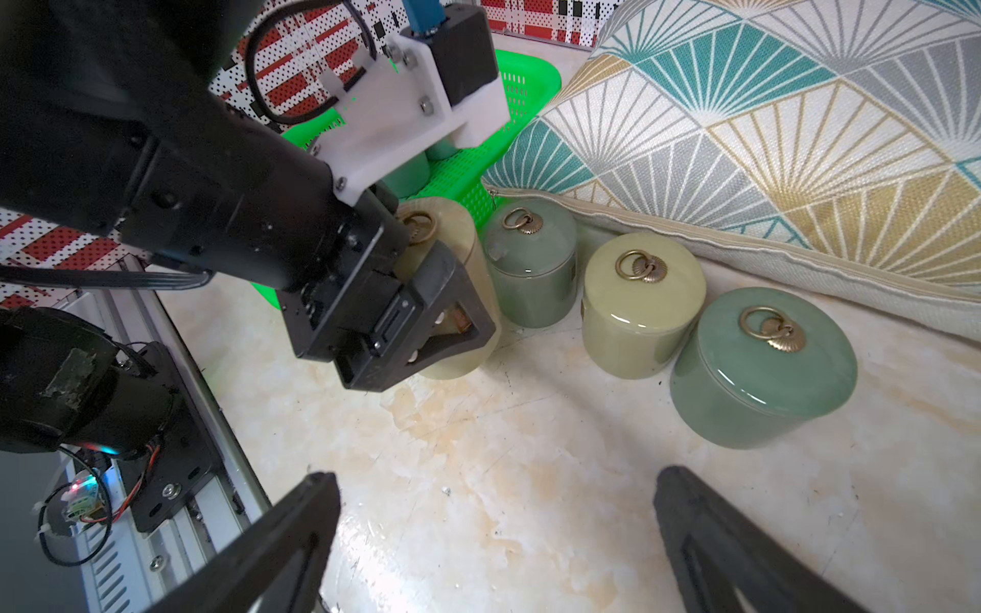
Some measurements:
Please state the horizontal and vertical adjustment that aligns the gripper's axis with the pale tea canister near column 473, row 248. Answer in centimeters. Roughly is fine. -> 1 left and 3 up
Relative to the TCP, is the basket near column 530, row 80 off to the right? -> Yes.
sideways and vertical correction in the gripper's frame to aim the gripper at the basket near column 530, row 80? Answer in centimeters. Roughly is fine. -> 4 right and 13 up
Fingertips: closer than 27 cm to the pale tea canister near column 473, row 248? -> Yes.
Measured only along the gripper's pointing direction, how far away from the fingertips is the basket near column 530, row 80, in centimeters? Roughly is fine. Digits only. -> 42
